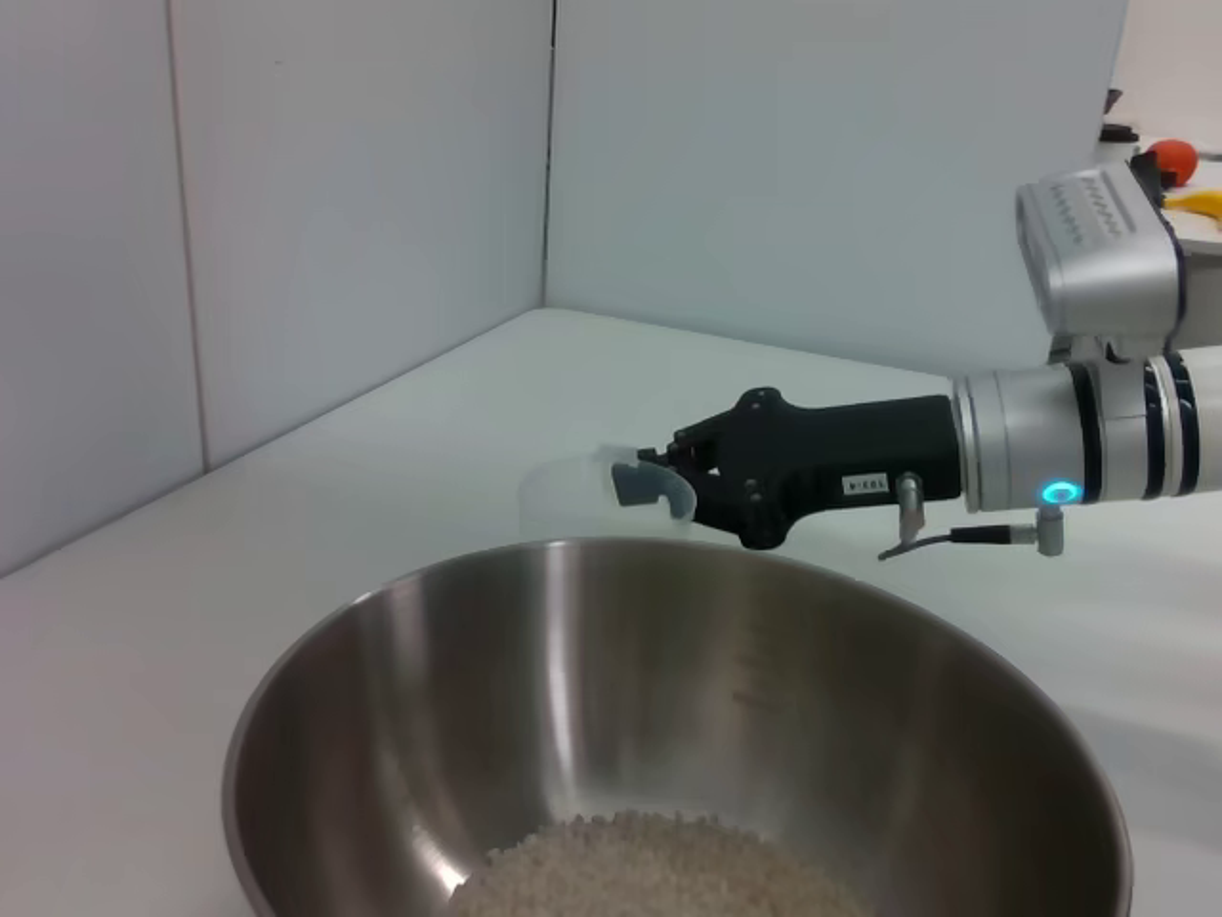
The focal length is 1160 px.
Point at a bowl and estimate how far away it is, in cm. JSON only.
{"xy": [506, 692], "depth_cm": 39.3}
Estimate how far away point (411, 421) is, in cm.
73.5
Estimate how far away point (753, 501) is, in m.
0.47
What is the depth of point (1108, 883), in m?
0.27
